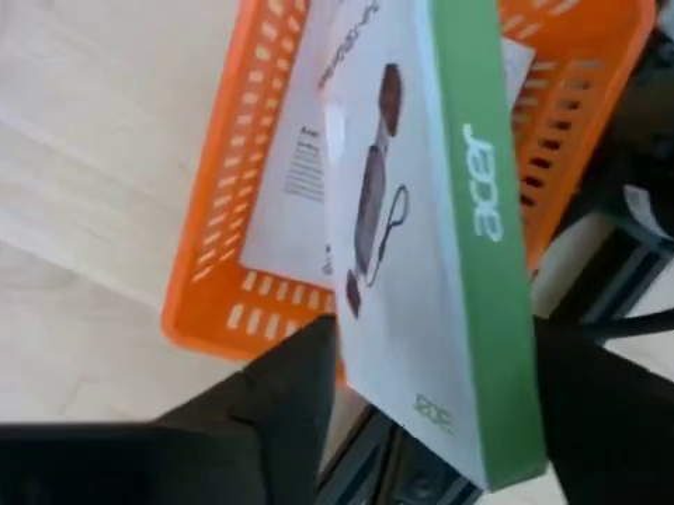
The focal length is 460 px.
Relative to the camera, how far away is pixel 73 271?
0.717 feet

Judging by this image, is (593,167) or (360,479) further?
(360,479)

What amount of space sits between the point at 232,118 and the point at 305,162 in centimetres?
5.0

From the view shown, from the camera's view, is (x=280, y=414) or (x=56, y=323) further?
(x=56, y=323)

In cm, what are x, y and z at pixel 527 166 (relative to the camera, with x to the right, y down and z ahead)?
(7.6, -3.4, 17.3)

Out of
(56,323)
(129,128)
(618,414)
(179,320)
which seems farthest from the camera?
(56,323)

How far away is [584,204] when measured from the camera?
6.83 inches

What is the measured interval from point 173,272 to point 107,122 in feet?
0.273

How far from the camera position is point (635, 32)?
13.2cm

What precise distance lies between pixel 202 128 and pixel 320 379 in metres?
0.147

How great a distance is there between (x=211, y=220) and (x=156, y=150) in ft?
0.208

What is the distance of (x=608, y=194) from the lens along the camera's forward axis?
0.559 feet

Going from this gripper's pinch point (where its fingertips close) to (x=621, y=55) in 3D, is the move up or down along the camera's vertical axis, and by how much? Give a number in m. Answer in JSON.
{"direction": "up", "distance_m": 0.082}

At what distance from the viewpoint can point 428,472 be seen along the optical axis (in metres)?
0.241

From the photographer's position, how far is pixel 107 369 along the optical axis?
0.237 m

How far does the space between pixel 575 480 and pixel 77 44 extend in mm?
218

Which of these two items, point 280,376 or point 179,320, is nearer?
point 280,376

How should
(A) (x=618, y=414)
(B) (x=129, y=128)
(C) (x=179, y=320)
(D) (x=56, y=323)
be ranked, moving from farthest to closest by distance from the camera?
(D) (x=56, y=323) → (B) (x=129, y=128) → (C) (x=179, y=320) → (A) (x=618, y=414)

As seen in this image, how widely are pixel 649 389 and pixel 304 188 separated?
0.501 feet

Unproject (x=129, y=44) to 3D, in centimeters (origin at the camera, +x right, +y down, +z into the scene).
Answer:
(-8.1, -8.3, 18.7)

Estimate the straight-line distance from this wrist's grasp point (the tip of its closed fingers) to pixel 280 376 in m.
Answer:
0.046

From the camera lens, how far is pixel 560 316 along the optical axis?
230 millimetres

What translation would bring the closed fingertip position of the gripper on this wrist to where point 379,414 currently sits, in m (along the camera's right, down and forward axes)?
(0.002, 0.067, 0.130)

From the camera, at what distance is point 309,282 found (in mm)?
206

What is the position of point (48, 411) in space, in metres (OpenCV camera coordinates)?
(-0.146, 0.081, 0.244)

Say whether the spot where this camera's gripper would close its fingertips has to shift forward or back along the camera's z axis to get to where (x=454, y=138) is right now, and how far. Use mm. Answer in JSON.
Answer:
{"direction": "back", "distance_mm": 31}

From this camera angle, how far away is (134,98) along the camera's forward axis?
194 mm
